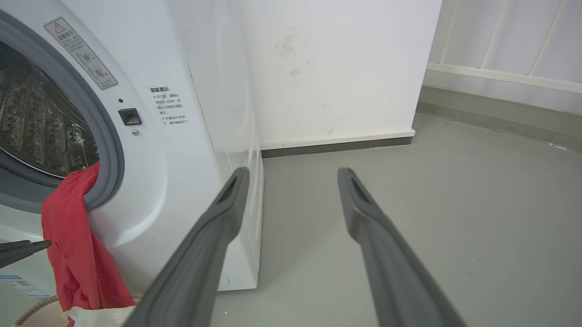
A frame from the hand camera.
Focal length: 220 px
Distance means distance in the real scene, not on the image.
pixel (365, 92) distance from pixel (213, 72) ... 0.70 meters
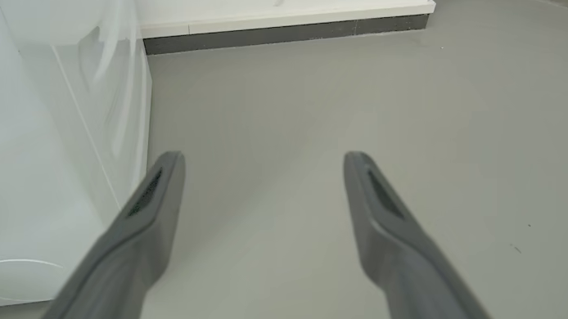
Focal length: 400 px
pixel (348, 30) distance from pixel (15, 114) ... 0.83 meters
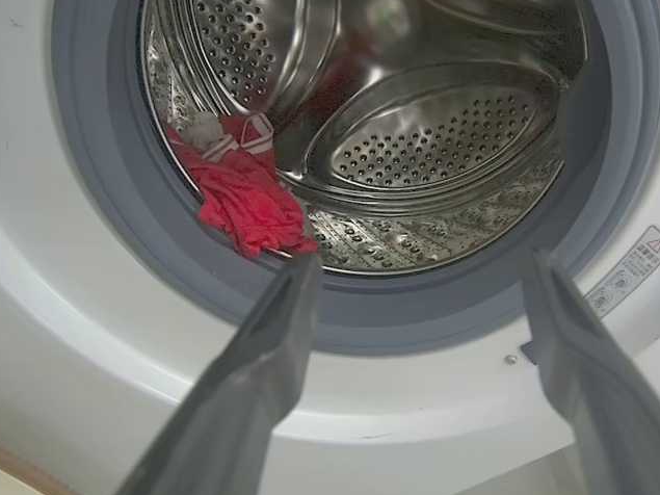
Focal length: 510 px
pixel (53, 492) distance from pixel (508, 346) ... 0.35 meters
